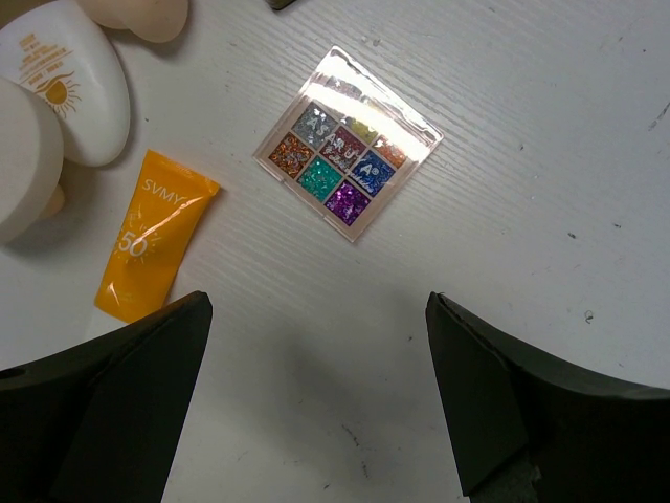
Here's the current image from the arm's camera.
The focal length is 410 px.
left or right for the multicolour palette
right
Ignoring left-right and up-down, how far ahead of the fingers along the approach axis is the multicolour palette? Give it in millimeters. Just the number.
99
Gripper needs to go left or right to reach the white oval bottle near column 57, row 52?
left
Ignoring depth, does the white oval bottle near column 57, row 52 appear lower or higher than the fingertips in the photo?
higher
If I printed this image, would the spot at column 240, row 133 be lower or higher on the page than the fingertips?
higher
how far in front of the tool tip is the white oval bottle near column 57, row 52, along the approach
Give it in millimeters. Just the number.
124
